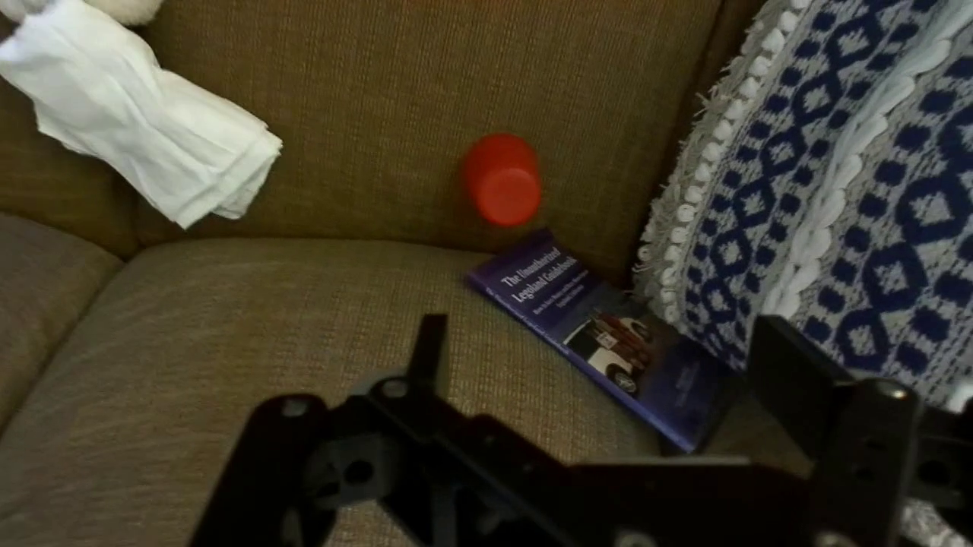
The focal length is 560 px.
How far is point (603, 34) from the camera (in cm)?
51.1
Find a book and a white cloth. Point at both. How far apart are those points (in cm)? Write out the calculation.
Book: at (654, 369), depth ≈ 47.8 cm
White cloth: at (184, 143), depth ≈ 47.6 cm
Offset across the image ≈ 44.6 cm
Depth offset = 47.8 - 47.6 = 0.2 cm
Distance = √(offset across the image² + depth offset²) = √(44.6² + 0.2²) = 44.6 cm
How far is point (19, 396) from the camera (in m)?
0.431
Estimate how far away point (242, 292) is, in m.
0.458
